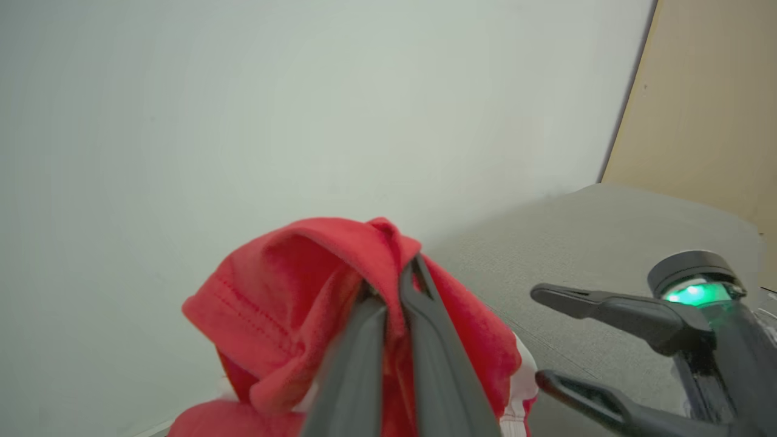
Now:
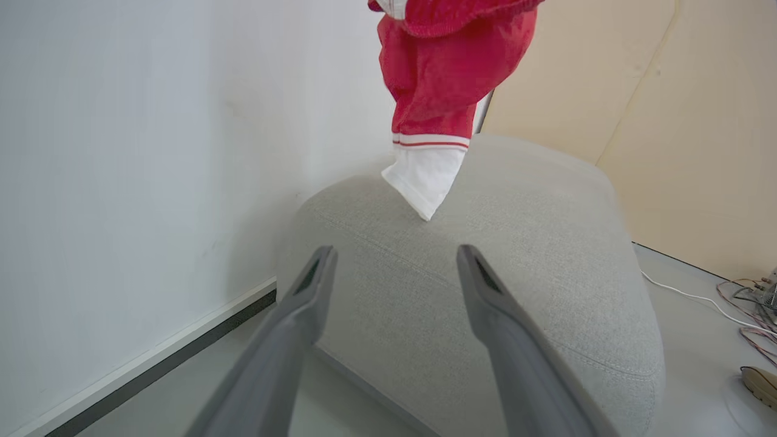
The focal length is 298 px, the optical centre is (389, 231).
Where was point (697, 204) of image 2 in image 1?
out of view
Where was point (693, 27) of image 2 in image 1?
out of view
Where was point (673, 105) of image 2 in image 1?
out of view
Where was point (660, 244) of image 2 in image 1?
out of view
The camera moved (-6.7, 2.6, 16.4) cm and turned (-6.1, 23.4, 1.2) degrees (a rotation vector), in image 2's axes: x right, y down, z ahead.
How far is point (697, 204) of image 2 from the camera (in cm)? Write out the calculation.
In image 1: out of view, so can't triangulate
Estimated depth ≈ 92.0 cm
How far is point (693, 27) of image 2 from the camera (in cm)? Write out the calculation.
In image 1: out of view, so can't triangulate
Estimated depth ≈ 77.9 cm
